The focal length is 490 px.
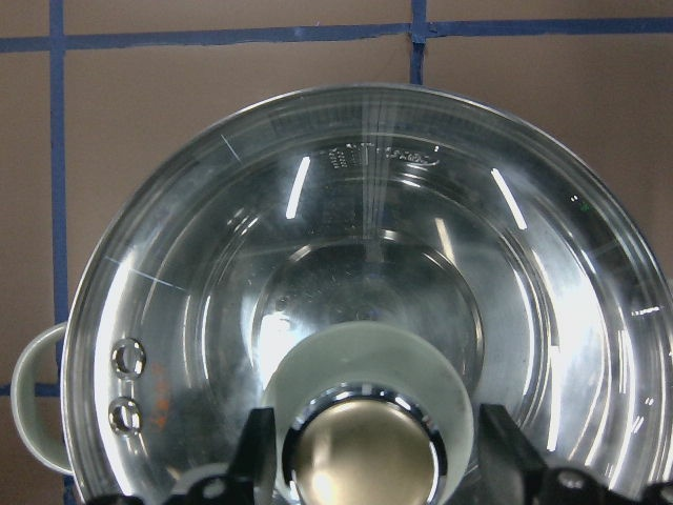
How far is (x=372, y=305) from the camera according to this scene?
26.5 cm

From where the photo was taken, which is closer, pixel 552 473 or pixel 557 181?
pixel 552 473

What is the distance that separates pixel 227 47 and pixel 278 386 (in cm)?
24.9

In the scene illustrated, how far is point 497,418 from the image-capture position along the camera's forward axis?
14.1 centimetres

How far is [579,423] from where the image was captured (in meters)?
0.207

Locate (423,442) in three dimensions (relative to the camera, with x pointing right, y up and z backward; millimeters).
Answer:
(23, -51, -132)

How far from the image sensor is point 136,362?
20.9cm

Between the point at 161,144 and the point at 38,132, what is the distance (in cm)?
8.8

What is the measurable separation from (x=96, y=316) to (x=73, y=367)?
0.072ft

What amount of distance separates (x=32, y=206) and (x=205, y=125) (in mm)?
134

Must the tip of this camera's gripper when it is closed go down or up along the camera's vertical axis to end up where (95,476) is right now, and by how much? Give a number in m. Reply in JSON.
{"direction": "down", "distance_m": 0.032}

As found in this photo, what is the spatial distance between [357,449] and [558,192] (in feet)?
0.407

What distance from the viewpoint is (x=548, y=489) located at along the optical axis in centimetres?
10.5

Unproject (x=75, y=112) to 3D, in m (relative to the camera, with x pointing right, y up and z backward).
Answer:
(-0.179, 0.096, -0.332)

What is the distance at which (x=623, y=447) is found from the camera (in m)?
0.192

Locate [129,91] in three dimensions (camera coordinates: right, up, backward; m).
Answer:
(-0.141, 0.109, -0.329)

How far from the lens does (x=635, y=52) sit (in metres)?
0.307

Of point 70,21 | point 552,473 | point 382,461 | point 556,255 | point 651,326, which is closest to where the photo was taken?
point 552,473

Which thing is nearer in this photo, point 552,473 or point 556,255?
point 552,473

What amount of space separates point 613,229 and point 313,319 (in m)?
0.151

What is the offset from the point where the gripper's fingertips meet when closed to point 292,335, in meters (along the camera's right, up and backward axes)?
(-0.037, 0.012, -0.109)

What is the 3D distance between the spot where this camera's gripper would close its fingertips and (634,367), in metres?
0.108

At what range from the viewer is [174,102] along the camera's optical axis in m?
0.327

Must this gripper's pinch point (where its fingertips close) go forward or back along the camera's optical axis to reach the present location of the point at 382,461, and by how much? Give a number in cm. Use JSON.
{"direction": "back", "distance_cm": 2.8}

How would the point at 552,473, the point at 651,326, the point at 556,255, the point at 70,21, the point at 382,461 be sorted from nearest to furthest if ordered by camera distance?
the point at 552,473 → the point at 382,461 → the point at 651,326 → the point at 556,255 → the point at 70,21

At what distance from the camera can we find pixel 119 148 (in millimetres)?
331

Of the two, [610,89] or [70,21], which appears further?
[70,21]
